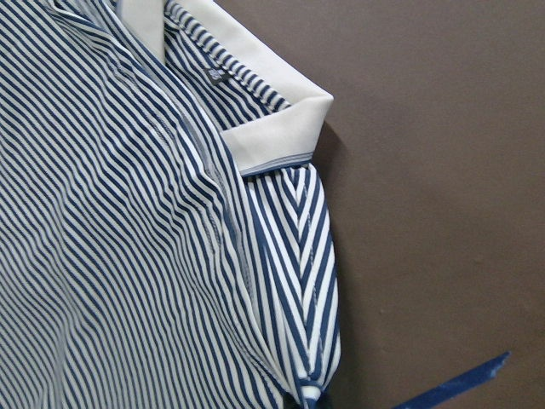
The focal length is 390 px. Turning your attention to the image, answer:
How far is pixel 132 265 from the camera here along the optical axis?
282 millimetres

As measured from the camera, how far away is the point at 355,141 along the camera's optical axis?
255 mm

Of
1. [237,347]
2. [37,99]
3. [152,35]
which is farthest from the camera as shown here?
[37,99]

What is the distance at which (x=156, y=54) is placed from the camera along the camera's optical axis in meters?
0.268

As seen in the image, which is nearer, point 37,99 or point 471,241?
point 471,241

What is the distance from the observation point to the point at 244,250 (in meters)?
0.230

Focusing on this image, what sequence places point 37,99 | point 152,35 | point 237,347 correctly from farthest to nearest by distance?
point 37,99 → point 152,35 → point 237,347

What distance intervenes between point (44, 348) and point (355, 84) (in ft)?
1.007

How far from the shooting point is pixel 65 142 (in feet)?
0.970

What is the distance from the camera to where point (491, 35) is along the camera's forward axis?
0.781ft

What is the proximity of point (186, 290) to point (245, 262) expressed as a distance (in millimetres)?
56

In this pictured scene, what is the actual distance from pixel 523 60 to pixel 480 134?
1.96 inches

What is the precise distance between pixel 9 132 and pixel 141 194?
0.133 meters

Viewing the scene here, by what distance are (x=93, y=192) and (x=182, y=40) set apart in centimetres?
12.6

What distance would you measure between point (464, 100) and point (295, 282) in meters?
0.152

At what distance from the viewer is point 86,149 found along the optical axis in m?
0.288

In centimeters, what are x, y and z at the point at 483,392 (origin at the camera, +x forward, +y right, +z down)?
(23.5, 12.5, 11.3)

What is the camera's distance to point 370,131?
0.253 metres

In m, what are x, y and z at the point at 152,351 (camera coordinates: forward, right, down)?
(0.278, -0.085, 0.105)

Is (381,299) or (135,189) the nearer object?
(381,299)

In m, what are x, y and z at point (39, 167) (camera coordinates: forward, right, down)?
(0.303, -0.180, -0.028)

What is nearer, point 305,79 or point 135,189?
point 305,79

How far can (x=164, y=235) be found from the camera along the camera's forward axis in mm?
267
